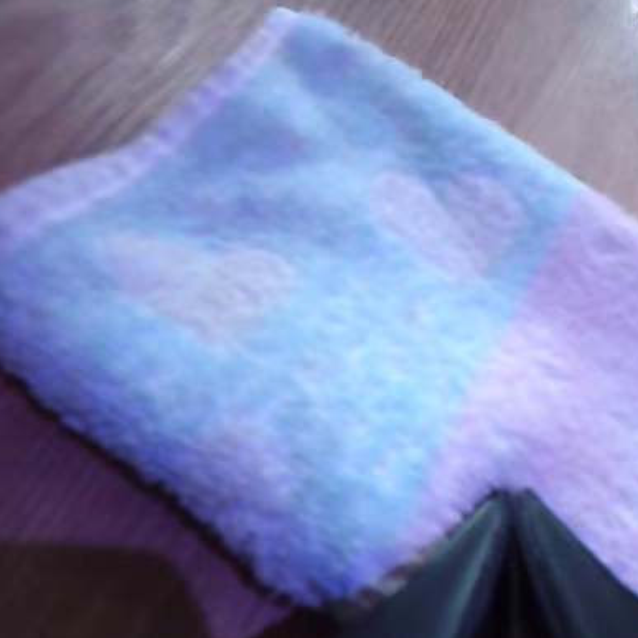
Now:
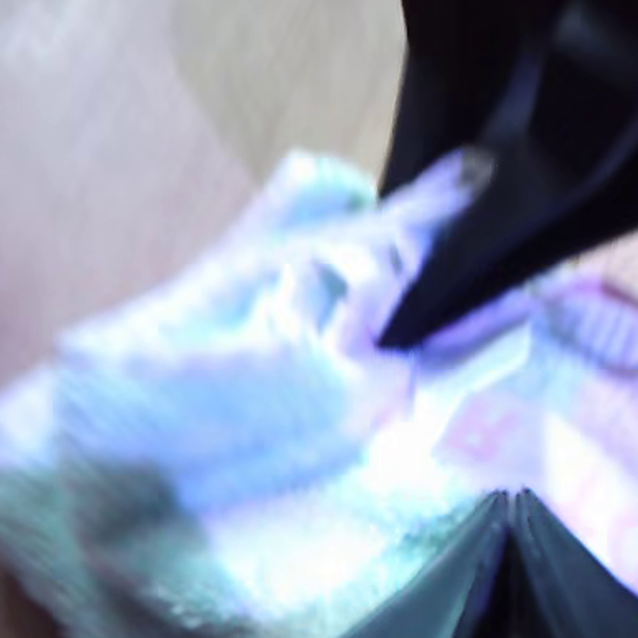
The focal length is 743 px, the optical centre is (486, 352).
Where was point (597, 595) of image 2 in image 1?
on the gripper
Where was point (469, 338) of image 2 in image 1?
moved
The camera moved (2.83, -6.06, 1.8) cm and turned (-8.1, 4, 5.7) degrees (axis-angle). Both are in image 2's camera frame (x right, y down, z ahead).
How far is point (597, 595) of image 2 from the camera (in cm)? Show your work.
Same point in image 1: it moves with the camera, so can't triangulate
Depth by eye ≈ 9.3 cm
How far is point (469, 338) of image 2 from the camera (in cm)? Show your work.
Same point in image 1: it moved, so can't triangulate
Depth by eye ≈ 15.1 cm
